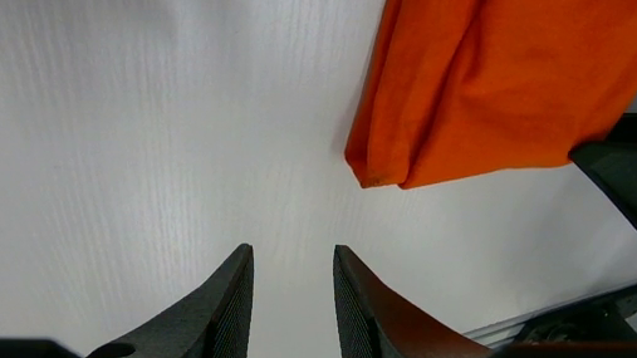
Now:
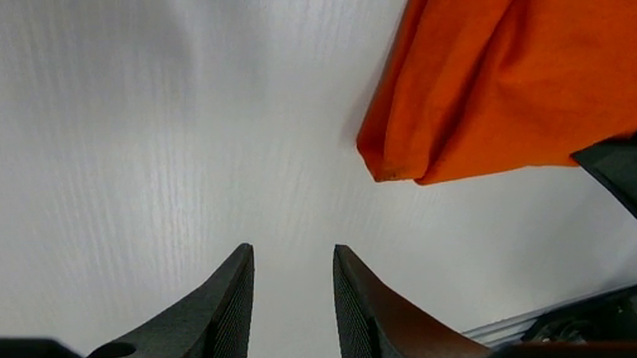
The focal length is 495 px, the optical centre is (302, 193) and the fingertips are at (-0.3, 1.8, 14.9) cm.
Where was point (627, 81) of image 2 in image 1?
[585, 87]
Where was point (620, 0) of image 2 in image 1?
[565, 19]
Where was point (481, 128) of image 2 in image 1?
[450, 136]
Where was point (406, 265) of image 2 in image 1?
[397, 268]
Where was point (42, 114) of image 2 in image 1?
[38, 114]
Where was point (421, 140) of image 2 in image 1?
[400, 149]
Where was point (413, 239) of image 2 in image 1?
[403, 242]
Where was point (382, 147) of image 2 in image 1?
[365, 157]
